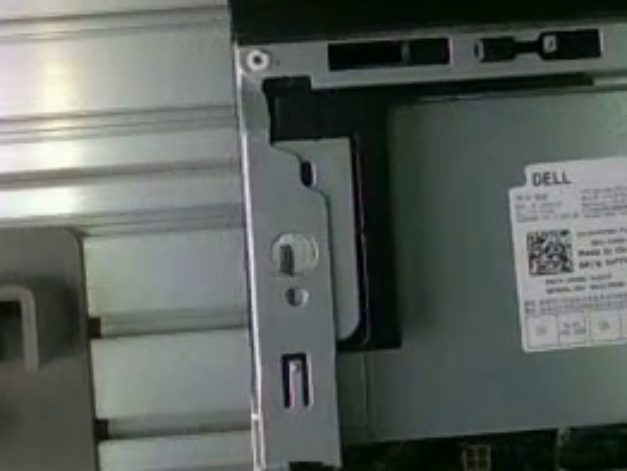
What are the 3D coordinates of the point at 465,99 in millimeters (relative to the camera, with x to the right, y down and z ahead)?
(35, -31, 216)

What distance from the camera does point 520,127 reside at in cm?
21.7

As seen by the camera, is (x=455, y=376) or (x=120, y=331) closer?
(x=455, y=376)

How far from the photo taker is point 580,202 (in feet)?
0.720

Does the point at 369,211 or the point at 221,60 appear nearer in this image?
the point at 369,211

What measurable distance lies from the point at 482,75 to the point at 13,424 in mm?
246

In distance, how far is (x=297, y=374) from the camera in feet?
0.664

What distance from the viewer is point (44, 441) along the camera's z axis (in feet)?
1.207

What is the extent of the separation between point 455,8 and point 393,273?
0.060 metres

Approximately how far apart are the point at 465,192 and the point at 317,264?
40 millimetres

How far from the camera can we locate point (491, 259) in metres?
0.219

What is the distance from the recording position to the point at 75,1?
1.200 feet

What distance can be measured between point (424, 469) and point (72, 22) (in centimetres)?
21.8

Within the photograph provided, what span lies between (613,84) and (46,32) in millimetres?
234

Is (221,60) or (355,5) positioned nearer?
(355,5)

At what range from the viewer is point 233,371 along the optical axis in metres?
0.375

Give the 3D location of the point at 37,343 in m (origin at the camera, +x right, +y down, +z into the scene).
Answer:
(-0.095, 0.037, 0.327)

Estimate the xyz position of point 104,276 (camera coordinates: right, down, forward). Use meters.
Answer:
(-0.082, 0.016, 0.371)

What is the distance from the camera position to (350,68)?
205 millimetres

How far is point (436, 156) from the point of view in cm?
21.6

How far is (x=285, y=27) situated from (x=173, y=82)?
0.174 meters
